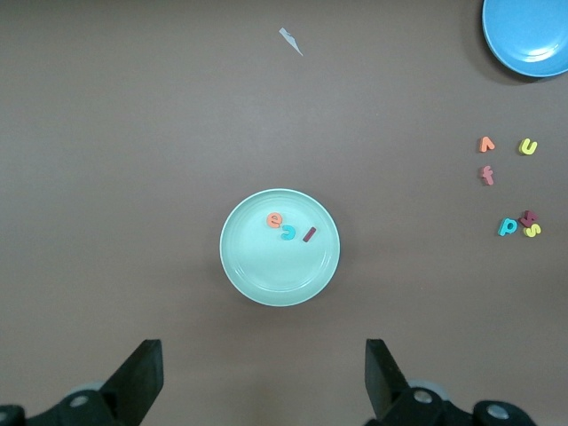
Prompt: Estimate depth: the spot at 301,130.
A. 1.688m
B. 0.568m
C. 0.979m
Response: B

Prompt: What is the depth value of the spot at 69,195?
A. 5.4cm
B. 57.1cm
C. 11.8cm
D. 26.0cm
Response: B

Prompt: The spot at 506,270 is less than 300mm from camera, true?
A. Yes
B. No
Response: B

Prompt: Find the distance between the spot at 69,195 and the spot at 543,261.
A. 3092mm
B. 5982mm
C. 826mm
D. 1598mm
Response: C

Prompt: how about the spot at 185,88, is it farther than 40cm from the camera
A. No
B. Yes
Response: B

